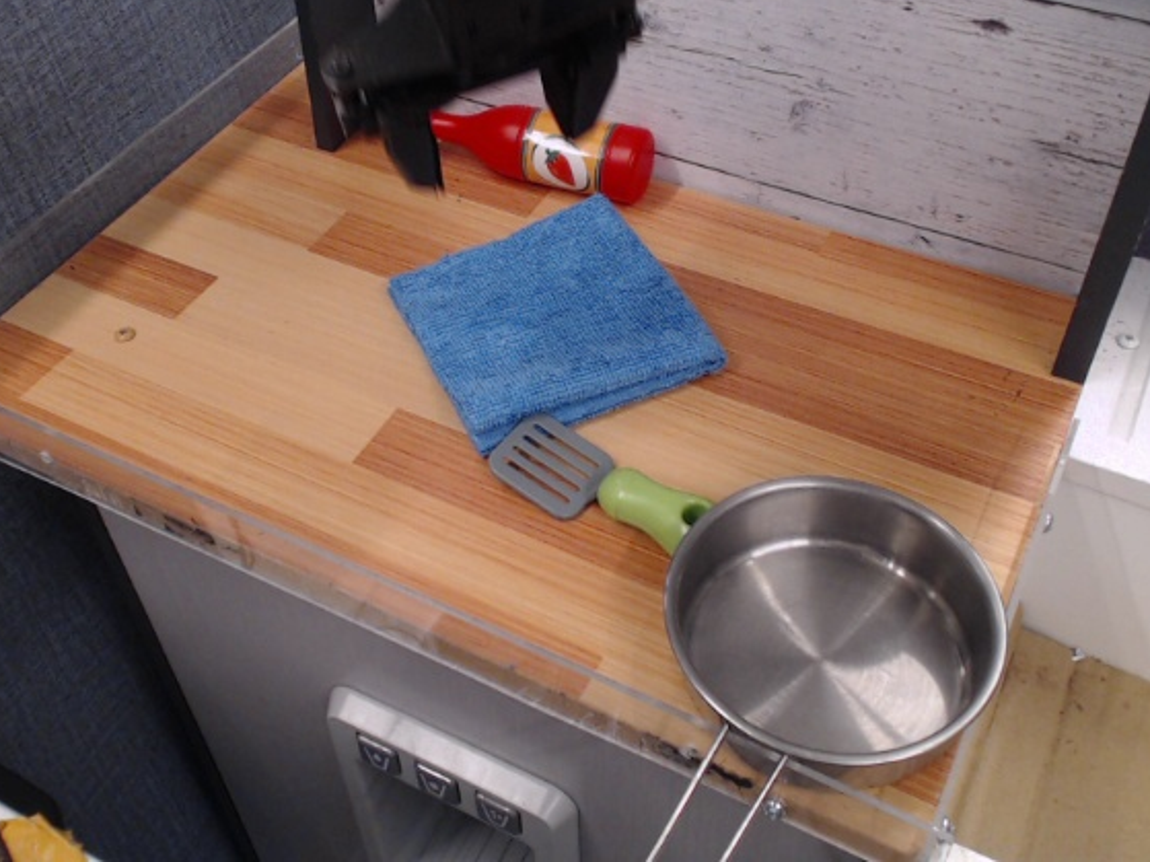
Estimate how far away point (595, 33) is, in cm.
39.6
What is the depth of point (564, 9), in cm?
38.2
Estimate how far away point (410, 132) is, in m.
0.39
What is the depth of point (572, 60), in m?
0.42
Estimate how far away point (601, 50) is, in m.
0.40
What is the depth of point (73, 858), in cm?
25.2
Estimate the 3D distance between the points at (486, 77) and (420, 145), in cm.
3.0
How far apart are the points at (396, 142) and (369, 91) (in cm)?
1.8
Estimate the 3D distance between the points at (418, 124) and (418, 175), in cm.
3.2
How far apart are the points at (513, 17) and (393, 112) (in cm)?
4.9
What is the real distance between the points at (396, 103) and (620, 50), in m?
0.07
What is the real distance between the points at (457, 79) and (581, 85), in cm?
4.7
